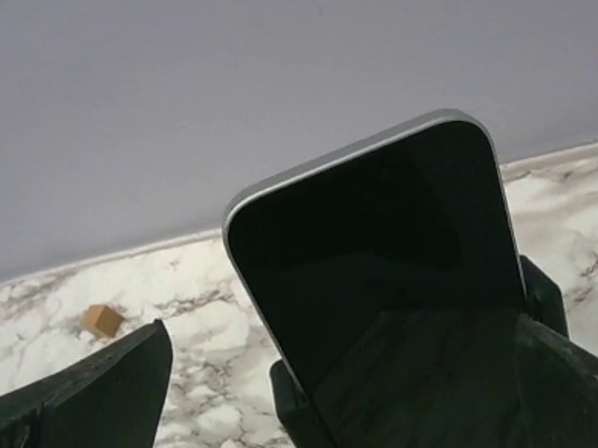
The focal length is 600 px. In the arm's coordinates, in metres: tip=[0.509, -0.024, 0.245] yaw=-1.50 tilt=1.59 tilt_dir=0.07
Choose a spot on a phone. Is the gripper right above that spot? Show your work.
Phone: at (386, 231)
Spot straight below the gripper: (400, 397)
Gap right in the picture: about 0.018 m (as if seen from straight overhead; perspective puts the point's pixel left of the landing spot)
Gap up in the picture: about 0.021 m
Picture right, in the arm's axes = (cos(yaw), sin(yaw)) = (cos(-1.50), sin(-1.50)) = (0.071, -0.997)
Picture up, in the arm's axes = (-sin(yaw), cos(yaw)) = (0.997, 0.071)
Move = gap right * picture right + gap up * picture up = 0.018 * (0.071, -0.997) + 0.021 * (0.997, 0.071) = (0.022, -0.016) m
Target = tip + move = (0.509, -0.024) + (0.022, -0.016) = (0.531, -0.040) m
Length of the move = sqrt(0.022^2 + (-0.016)^2) = 0.027 m
Lined up (within 0.02 m)? 0.027 >= 0.02, so no
